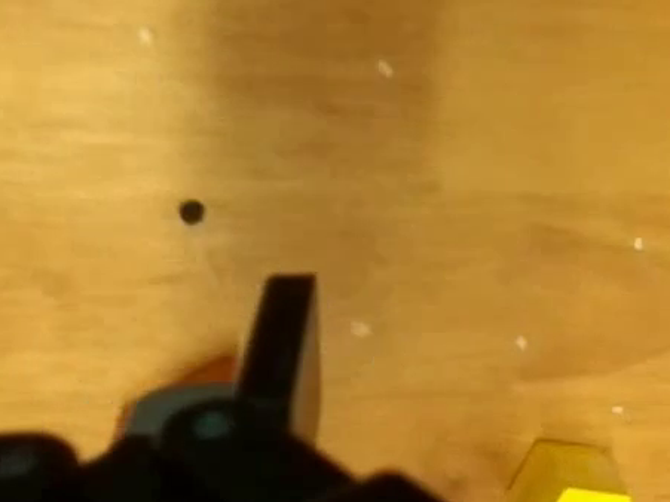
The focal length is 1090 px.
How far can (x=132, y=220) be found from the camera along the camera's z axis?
15.47 inches

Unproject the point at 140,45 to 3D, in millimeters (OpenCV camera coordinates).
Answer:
(-67, -72, 386)

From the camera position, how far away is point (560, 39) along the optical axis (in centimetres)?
40.0

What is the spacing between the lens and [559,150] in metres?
0.409

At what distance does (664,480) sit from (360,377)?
5.36 inches

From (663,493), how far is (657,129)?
0.151 meters

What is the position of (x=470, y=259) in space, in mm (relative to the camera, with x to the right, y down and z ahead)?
(52, 3, 415)

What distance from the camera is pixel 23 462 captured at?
107 millimetres

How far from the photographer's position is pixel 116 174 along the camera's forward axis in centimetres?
39.0

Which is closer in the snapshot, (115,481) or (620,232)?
(115,481)

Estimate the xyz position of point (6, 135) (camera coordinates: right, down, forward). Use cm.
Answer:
(-11.1, -3.9, 38.2)

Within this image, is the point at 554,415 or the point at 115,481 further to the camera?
the point at 554,415

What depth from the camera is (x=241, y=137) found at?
39.6 cm

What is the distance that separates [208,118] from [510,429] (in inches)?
6.69

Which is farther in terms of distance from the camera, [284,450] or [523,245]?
[523,245]

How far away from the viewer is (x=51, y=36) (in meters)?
0.380

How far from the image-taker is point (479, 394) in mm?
427

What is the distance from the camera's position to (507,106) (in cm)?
40.4

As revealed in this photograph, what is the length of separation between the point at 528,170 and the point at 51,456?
32.1 cm

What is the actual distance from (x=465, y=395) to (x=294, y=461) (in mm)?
324

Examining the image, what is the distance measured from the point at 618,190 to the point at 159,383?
188 millimetres
